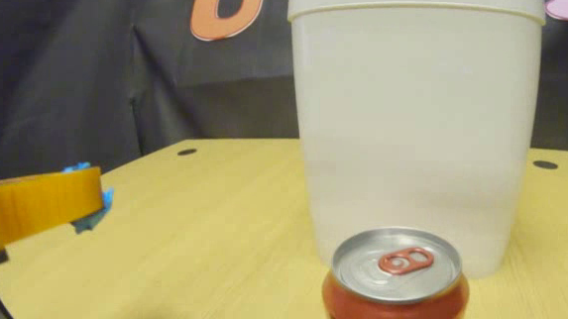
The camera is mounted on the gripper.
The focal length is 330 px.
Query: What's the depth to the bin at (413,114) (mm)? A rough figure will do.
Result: 208 mm
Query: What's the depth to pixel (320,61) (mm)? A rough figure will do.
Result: 225 mm
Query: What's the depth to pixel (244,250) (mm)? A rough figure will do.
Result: 337 mm
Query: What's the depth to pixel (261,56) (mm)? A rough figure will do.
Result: 861 mm
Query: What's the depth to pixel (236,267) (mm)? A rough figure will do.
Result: 305 mm
